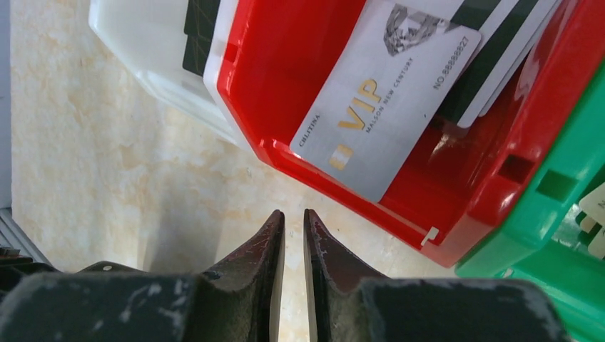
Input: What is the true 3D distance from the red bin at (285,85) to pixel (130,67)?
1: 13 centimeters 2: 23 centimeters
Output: 1
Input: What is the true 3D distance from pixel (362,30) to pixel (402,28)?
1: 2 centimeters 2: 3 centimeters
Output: 1
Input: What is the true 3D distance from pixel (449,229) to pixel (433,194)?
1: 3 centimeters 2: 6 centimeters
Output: 1
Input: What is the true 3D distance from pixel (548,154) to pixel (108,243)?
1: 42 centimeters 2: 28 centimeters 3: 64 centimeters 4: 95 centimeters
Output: 1
